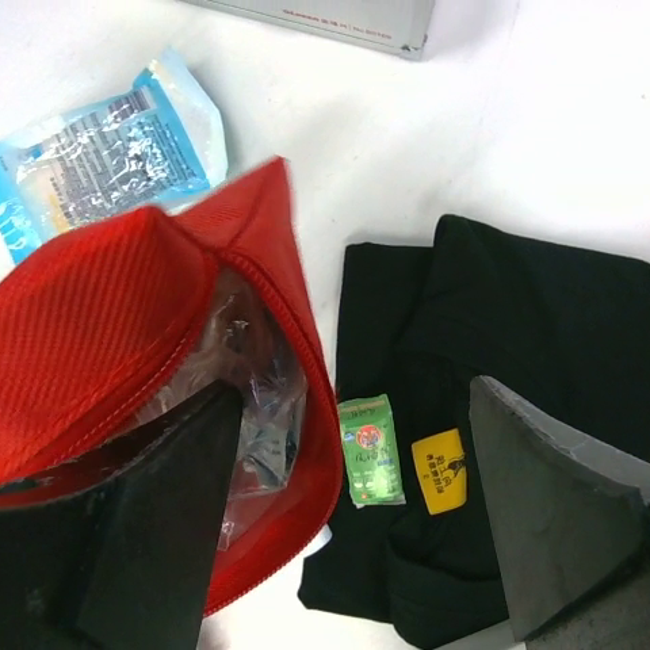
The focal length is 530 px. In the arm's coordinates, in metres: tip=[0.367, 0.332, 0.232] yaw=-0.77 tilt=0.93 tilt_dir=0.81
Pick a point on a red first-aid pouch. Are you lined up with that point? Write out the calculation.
Red first-aid pouch: pixel (41, 373)
Going straight down, the gripper lands at: (360, 365)
Error right in the picture ~ -0.055 m
Error up in the picture ~ 0.007 m
Picture right, in the arm's axes = (cos(yaw), sin(yaw)) = (cos(-0.77), sin(-0.77)) = (0.718, -0.696)
Picture up, in the arm's axes = (-sin(yaw), cos(yaw)) = (0.696, 0.718)
Move = error right * picture right + error up * picture up = -0.055 * (0.718, -0.696) + 0.007 * (0.696, 0.718) = (-0.035, 0.043) m
New position = tip + move = (0.367, 0.332) + (-0.035, 0.043) = (0.332, 0.375) m
Distance to move = sqrt((-0.035)**2 + 0.043**2) = 0.055 m
Lined up (within 0.02 m)? 0.055 >= 0.02, so no
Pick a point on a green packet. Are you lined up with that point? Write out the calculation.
Green packet: pixel (369, 440)
Going straight down, the gripper lands at: (360, 365)
Error right in the picture ~ 0.006 m
Error up in the picture ~ -0.046 m
Picture right, in the arm's axes = (cos(yaw), sin(yaw)) = (cos(-0.77), sin(-0.77)) = (0.718, -0.696)
Picture up, in the arm's axes = (-sin(yaw), cos(yaw)) = (0.696, 0.718)
Move = error right * picture right + error up * picture up = 0.006 * (0.718, -0.696) + (-0.046) * (0.696, 0.718) = (-0.028, -0.037) m
New position = tip + move = (0.367, 0.332) + (-0.028, -0.037) = (0.339, 0.295) m
Distance to move = sqrt((-0.028)**2 + (-0.037)**2) = 0.046 m
Lined up (within 0.02 m)? 0.046 >= 0.02, so no
